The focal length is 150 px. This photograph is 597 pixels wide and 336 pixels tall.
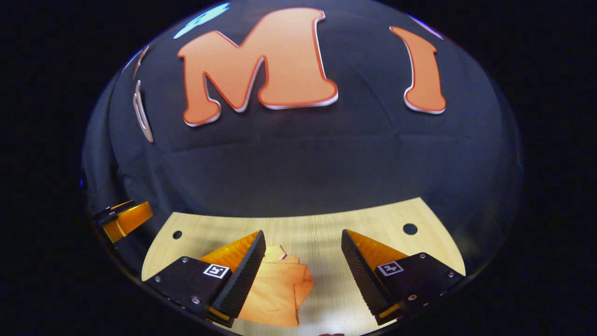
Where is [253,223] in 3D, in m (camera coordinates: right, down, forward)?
(-0.157, 0.198, 0.467)

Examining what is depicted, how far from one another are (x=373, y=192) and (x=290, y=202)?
0.248 m

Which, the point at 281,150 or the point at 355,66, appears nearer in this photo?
the point at 355,66

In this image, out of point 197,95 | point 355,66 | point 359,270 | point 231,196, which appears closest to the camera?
point 359,270

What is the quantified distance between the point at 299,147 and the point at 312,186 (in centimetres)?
13.0

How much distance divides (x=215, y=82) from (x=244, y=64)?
0.232 feet

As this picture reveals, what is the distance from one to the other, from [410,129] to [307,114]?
24.8 cm

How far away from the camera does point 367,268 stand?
0.239ft

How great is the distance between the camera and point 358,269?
8.3 centimetres

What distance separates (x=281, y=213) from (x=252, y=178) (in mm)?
173

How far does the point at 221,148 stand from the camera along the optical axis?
0.314 metres

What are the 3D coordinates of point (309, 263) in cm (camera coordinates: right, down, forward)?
(2.6, 25.6, 30.6)

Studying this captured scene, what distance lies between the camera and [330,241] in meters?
0.363

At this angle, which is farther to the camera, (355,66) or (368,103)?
(368,103)

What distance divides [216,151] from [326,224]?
0.386m

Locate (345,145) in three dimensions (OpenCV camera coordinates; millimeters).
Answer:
(99, -64, 306)

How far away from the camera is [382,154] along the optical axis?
0.317 meters

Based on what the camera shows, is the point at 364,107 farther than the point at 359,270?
Yes

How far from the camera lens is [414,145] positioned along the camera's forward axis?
0.294 m

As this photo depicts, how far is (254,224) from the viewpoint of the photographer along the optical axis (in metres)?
0.459

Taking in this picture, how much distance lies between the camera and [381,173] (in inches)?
13.92

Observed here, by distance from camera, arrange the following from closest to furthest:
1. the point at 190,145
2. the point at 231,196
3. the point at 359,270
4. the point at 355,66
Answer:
1. the point at 359,270
2. the point at 355,66
3. the point at 190,145
4. the point at 231,196

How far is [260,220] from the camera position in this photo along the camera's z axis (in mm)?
476
